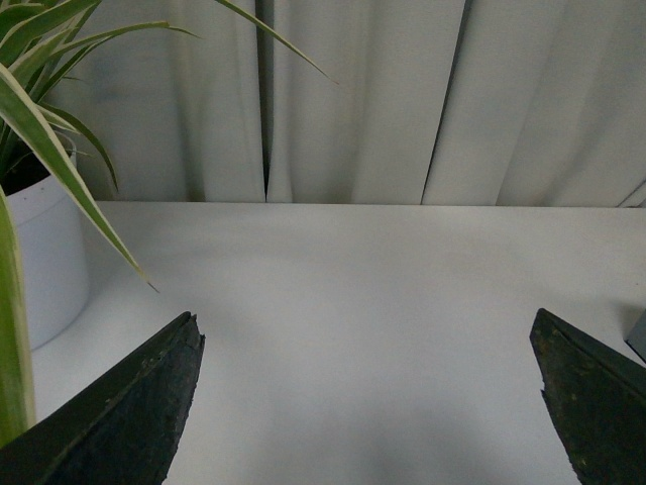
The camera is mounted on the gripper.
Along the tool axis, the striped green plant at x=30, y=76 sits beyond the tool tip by 8.3 in.
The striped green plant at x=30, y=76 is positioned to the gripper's left.
